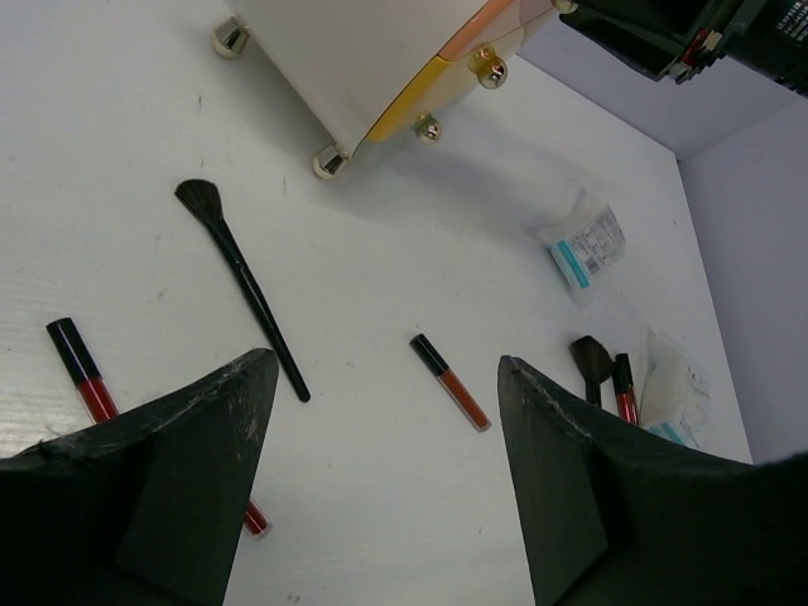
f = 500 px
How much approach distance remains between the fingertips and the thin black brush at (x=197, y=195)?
20 cm
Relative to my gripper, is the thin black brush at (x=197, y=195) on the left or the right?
left
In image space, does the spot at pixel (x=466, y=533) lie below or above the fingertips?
below
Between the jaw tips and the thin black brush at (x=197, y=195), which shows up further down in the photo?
the jaw tips
